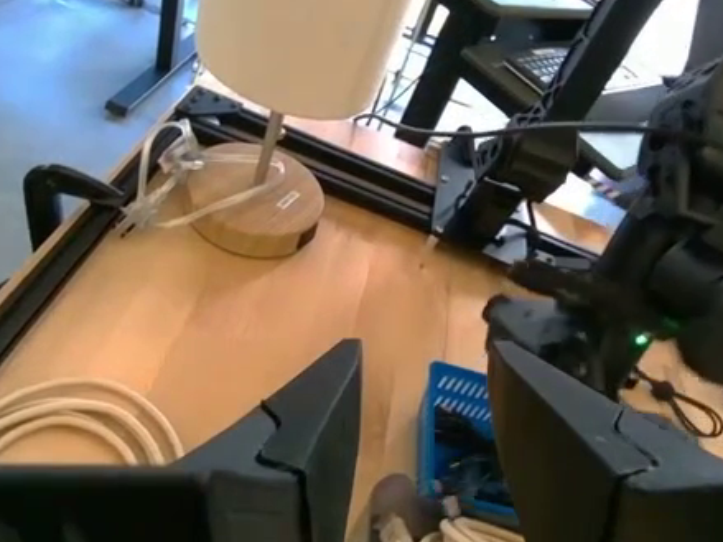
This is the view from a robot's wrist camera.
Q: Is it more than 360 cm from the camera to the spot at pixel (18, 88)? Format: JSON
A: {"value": false}
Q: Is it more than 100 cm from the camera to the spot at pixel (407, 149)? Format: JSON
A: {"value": false}
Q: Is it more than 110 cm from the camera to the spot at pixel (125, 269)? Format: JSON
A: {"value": false}
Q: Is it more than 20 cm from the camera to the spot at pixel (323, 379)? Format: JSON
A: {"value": false}
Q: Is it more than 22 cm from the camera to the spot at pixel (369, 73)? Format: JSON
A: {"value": true}
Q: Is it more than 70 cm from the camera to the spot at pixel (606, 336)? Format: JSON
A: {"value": false}
